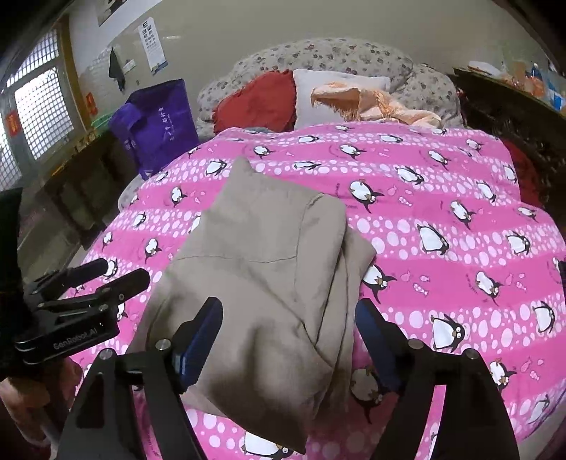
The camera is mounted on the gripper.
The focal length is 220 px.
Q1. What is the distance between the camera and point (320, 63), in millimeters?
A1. 695

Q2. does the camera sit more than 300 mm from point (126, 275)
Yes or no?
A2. no

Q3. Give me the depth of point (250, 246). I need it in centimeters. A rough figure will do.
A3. 23

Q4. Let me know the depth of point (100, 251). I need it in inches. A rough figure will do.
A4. 15

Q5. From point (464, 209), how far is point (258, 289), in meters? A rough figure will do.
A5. 0.35

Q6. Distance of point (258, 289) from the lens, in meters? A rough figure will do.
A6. 0.18

